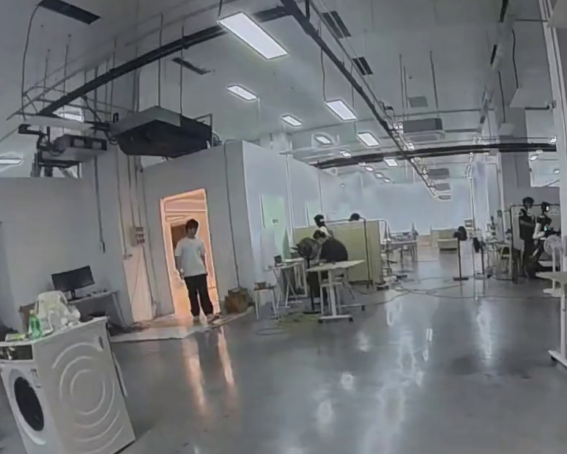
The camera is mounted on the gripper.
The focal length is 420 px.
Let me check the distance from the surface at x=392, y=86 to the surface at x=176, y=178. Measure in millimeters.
The distance is about 4150 mm.

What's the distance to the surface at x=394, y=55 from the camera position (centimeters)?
Roughly 681.9 cm from the viewpoint.

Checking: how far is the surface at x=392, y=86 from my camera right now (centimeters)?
The depth is 724.7 cm.

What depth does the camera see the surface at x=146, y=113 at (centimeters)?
Close to 639.4 cm.

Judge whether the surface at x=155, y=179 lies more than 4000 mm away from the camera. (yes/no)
Yes.

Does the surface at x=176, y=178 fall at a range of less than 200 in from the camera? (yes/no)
No.

